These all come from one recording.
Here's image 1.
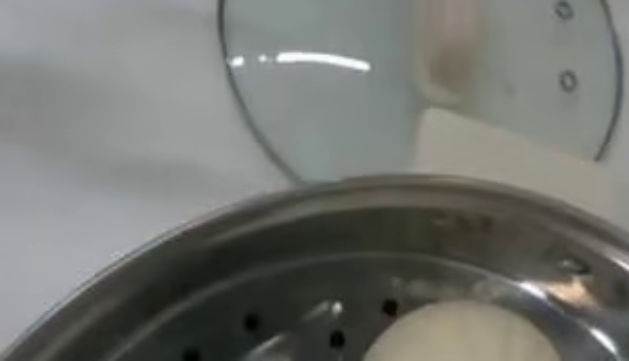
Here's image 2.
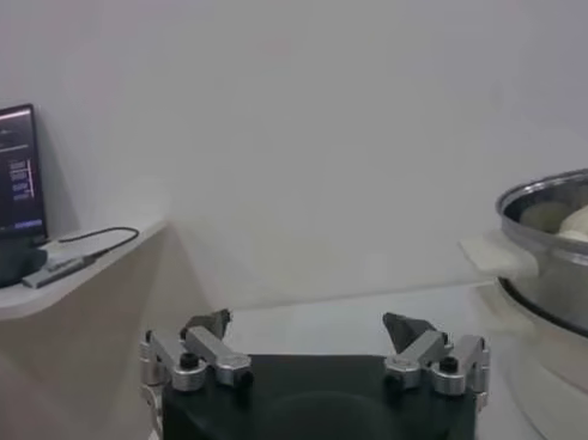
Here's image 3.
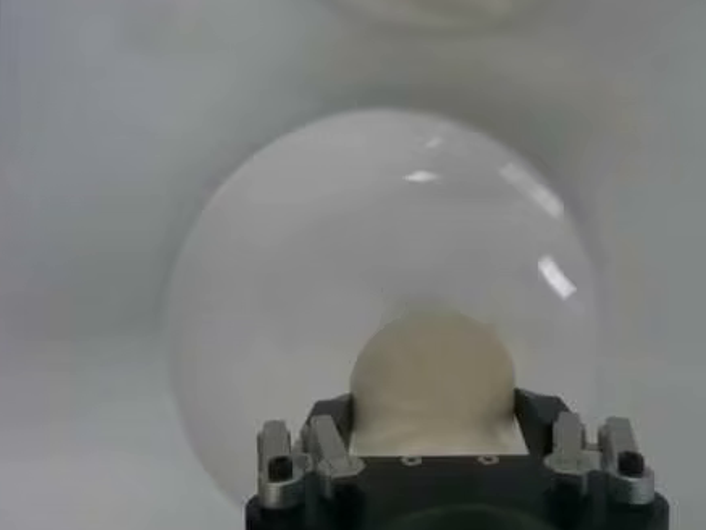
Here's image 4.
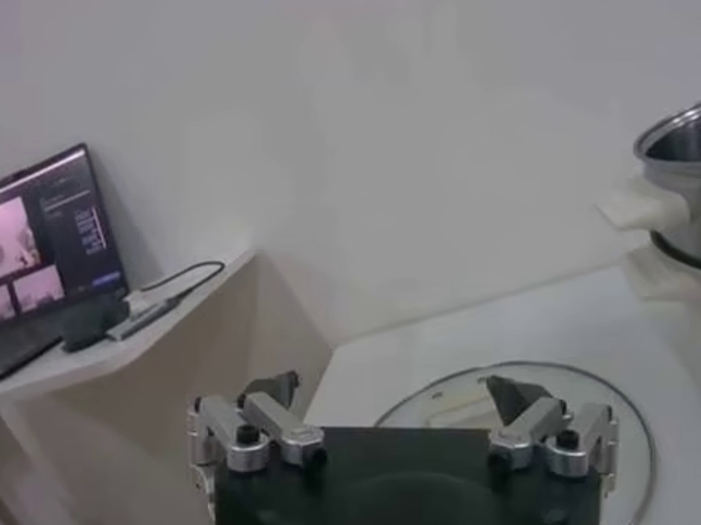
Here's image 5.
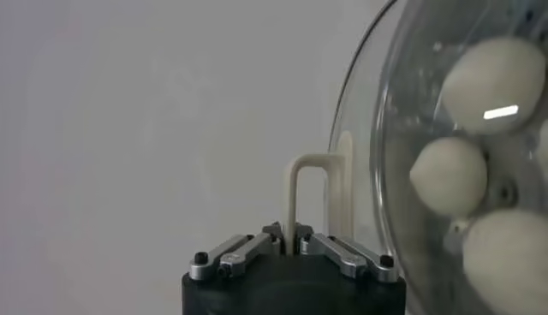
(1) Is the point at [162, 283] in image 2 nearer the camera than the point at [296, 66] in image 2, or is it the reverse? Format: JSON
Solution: {"answer": "point at [296, 66] in image 2"}
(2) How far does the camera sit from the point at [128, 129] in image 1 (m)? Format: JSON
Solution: {"answer_m": 0.452}
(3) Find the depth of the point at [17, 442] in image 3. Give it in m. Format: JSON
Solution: {"answer_m": 0.362}
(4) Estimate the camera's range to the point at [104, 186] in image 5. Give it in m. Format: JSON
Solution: {"answer_m": 0.486}
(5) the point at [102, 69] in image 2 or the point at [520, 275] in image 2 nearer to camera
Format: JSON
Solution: {"answer": "point at [520, 275] in image 2"}
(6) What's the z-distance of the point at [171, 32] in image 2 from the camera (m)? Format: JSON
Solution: {"answer_m": 0.670}
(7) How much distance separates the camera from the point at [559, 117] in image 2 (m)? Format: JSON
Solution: {"answer_m": 0.620}
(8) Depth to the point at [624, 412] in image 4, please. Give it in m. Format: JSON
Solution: {"answer_m": 0.415}
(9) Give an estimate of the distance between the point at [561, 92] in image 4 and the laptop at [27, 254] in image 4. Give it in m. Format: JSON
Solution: {"answer_m": 0.882}
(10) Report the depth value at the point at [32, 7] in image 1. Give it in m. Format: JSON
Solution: {"answer_m": 0.473}
